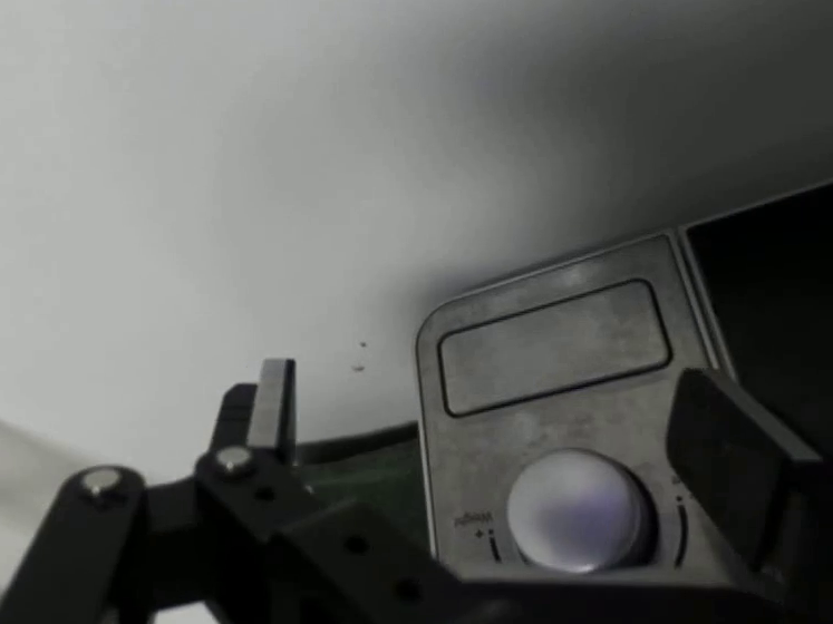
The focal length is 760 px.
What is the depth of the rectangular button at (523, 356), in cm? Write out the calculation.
True size ≈ 5.9 cm
Endpoints: (443, 379), (660, 319)
Size in the image = √((660 - 443)² + (379 - 319)²) = 225 px
Depth = focal length × true size / size in the image = 760 × 5.9 / 225 = 19.9 cm
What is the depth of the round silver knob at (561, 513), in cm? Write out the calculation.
True size ≈ 3.1 cm
Endpoints: (508, 524), (646, 496)
Size in the image = √((646 - 508)² + (524 - 496)²) = 141 px
Depth = focal length × true size / size in the image = 760 × 3.1 / 141 = 16.7 cm
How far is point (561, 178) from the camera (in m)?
0.208
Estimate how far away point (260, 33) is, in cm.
16.8
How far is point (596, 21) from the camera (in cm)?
16.6
